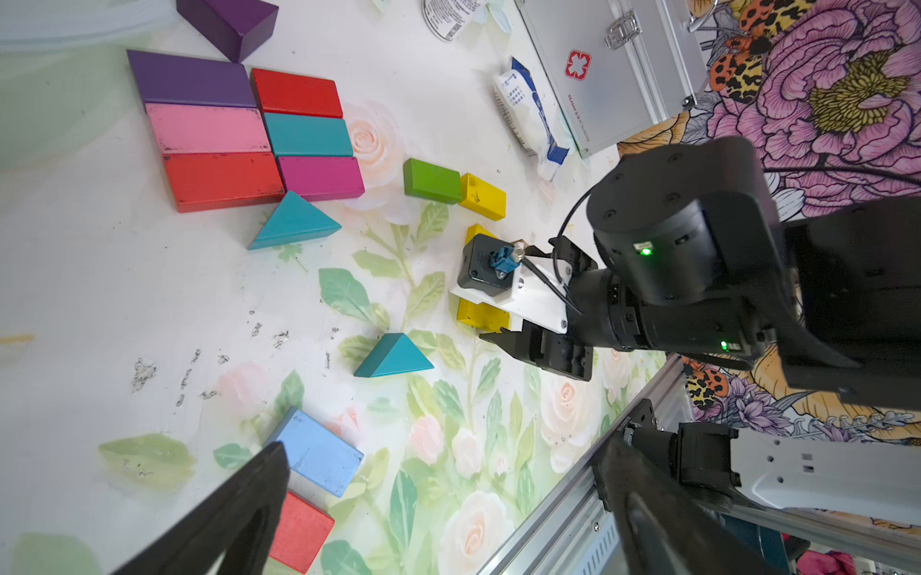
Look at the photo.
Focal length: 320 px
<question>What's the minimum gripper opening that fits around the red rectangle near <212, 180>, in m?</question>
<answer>0.032 m</answer>
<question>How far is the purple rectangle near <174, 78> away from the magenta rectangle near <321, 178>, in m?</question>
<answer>0.096 m</answer>
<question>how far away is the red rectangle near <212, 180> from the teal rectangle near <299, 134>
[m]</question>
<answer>0.068 m</answer>
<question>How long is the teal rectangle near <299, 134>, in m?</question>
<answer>0.059 m</answer>
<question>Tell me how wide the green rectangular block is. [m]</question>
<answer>0.033 m</answer>
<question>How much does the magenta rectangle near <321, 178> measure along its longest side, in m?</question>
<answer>0.058 m</answer>
